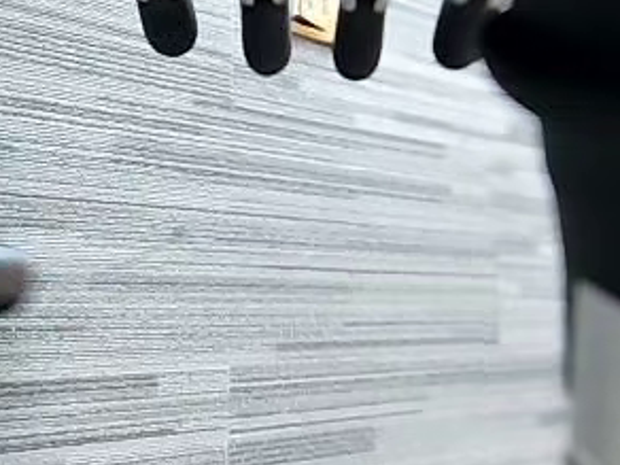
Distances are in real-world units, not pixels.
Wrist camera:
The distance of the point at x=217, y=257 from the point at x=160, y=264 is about 66mm.
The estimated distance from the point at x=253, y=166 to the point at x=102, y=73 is 197mm.
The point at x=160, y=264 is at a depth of 730mm.
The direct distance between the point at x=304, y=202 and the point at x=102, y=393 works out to 309mm.
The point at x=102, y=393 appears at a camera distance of 696mm.
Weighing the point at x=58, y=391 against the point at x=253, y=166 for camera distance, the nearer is the point at x=58, y=391.
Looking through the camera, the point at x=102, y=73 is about 704mm away.
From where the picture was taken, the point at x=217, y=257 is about 766mm away.
